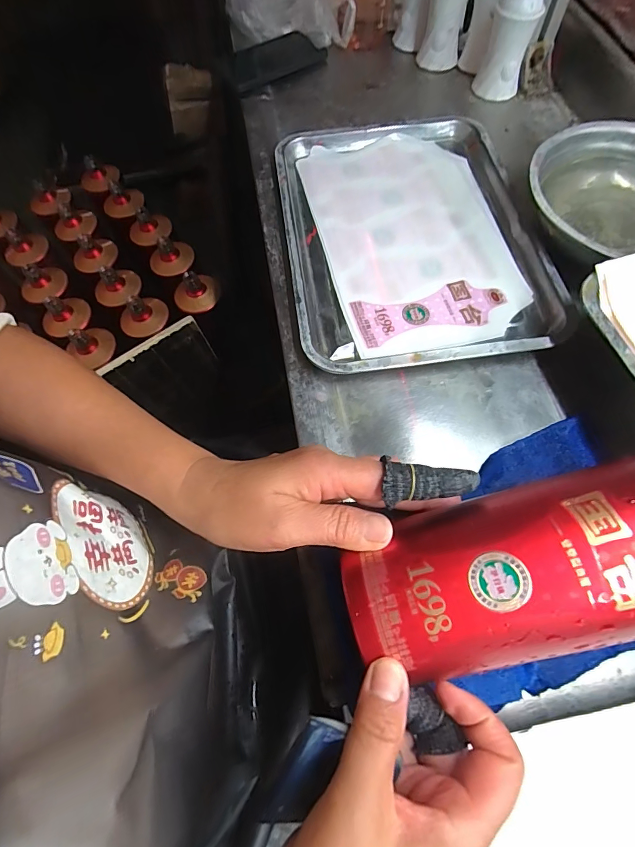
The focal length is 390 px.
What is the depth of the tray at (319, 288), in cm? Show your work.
Endpoints: (297, 331), (570, 296)
True size ≈ 29.5 cm
Size in pixels = √((570 − 297)² + (331 − 296)²) = 275 px
Distance from the camera = focal length × true size ÷ size in pixels = 390 × 29.5 ÷ 275 = 41.8 cm
